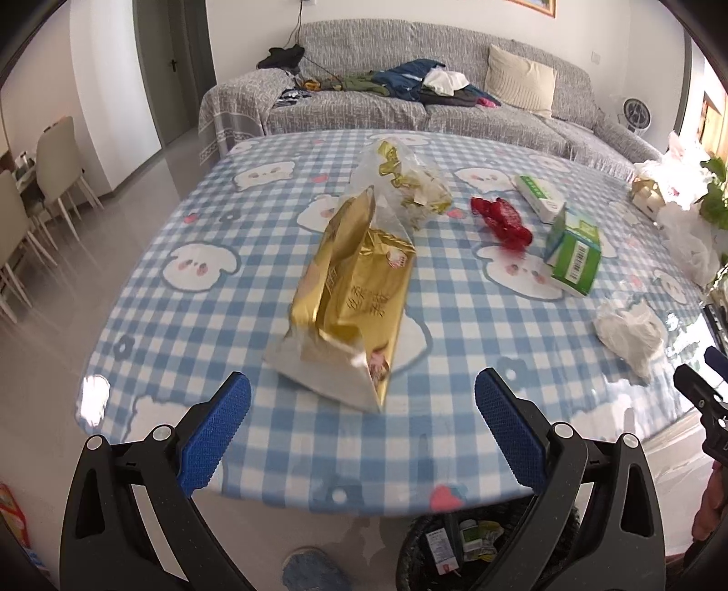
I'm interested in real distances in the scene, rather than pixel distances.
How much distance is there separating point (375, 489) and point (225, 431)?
105 millimetres

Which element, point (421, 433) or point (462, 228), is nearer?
point (421, 433)

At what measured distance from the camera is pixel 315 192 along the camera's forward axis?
0.34 metres

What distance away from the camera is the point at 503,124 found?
847mm

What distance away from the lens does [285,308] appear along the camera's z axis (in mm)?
224

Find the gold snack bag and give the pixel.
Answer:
(353, 290)

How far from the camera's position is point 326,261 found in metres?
0.14

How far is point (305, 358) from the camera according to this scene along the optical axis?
5.34 inches

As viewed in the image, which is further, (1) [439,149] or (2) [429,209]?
(1) [439,149]

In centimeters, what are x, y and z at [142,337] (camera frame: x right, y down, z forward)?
(-20.8, 3.7, 20.4)

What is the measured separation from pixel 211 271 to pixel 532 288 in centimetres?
31.8

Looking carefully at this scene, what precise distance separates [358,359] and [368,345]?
57 millimetres

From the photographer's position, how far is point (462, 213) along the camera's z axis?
0.31 meters

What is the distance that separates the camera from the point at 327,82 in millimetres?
1111

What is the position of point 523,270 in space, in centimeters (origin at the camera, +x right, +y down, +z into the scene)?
(16.4, -2.9, 25.0)

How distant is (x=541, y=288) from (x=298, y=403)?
0.24m

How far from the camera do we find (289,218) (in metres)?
0.30

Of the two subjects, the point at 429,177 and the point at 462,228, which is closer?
the point at 429,177
